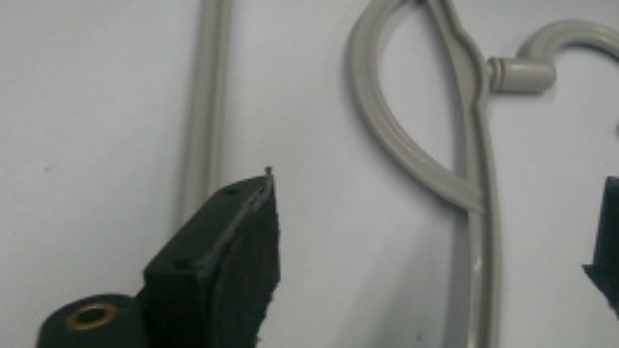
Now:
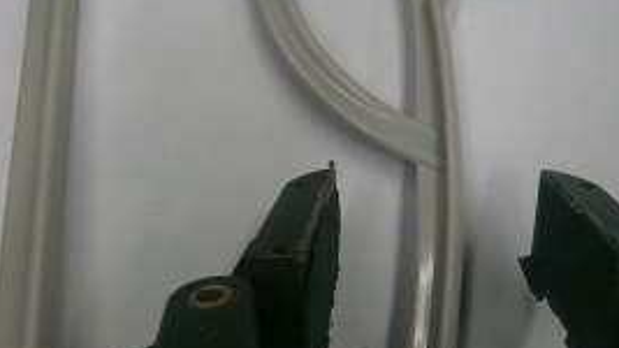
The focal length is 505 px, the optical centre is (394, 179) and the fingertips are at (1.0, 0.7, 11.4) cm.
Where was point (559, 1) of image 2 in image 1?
[560, 117]
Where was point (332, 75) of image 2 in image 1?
[407, 143]
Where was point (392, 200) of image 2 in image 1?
[448, 238]
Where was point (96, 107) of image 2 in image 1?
[239, 140]
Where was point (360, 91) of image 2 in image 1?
[427, 157]
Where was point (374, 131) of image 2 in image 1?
[436, 182]
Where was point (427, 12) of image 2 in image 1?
[474, 112]
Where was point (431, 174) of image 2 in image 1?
[478, 219]
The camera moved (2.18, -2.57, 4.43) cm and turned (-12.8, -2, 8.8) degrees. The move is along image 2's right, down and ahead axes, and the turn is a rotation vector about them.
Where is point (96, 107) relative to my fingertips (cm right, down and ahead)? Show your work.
Match in image 1: (239, 140)
Lens distortion: small
Corrected for the turn = (239, 140) rotated by (12.8, 2, -8.8) degrees = (240, 48)
Shift in x = 240 - 96 = 144 px
Pixels from centre = 240 - 394 = -154 px
Depth = (focal length · move right - pixels from centre · move ahead) / shift = (505 · 2.18 - (-154) · 4.43) / 144 = (1100.9 - (-682.22)) / 144 = 1783.12 / 144 = 12.4 cm
Right of the camera = (x - centre x) · depth / focal length = (96 - 394) · 12.4 / 505 = -7.3 cm
Down from the camera = (y - centre y) · depth / focal length = (107 - 179) · 12.4 / 505 = -1.8 cm
Offset = (right, down, depth) - fingertips = (-7.3, -1.8, 12.4) - (1.0, 0.7, 11.4) = (-8.3, -2.5, 1.0) cm
Between the fingers? no
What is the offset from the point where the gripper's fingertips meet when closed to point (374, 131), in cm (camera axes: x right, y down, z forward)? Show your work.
Match in image 1: (436, 182)
Lens distortion: small
Corrected for the turn = (436, 182) rotated by (12.8, 2, -8.8) degrees = (446, 60)
Shift in x = 446 - 374 = 72 px
Pixels from centre = 446 - 394 = 52 px
Depth = (focal length · move right - pixels from centre · move ahead) / shift = (505 · 2.18 - 52 · 4.43) / 72 = (1100.9 - 230.36) / 72 = 870.54 / 72 = 12.1 cm
Right of the camera = (x - centre x) · depth / focal length = (374 - 394) · 12.1 / 505 = -0.5 cm
Down from the camera = (y - centre y) · depth / focal length = (131 - 179) · 12.1 / 505 = -1.2 cm
Offset = (right, down, depth) - fingertips = (-0.5, -1.2, 12.1) - (1.0, 0.7, 11.4) = (-1.5, -1.9, 0.7) cm
Between the fingers? maybe
